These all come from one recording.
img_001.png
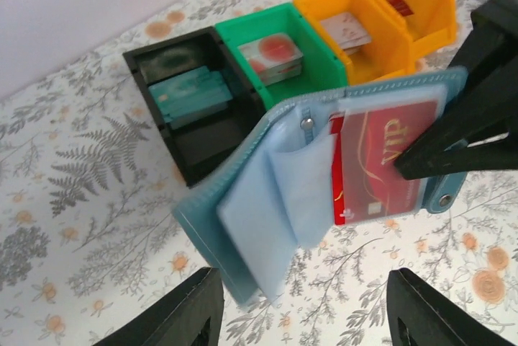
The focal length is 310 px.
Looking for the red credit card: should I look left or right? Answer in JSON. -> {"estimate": "right"}
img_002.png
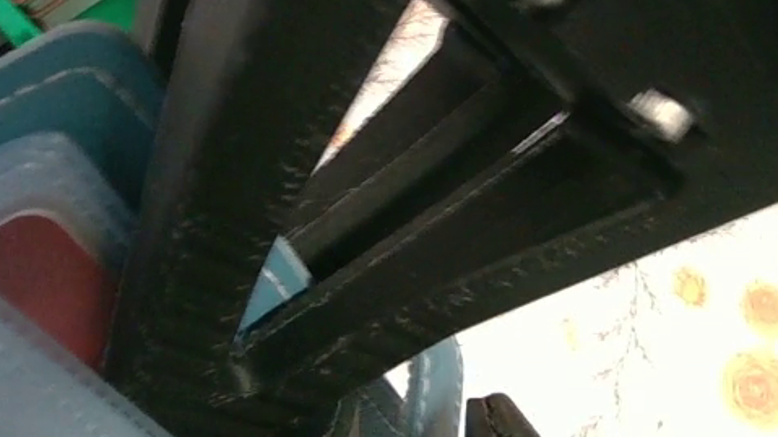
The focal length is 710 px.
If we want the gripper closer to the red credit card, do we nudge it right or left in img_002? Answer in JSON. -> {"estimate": "left"}
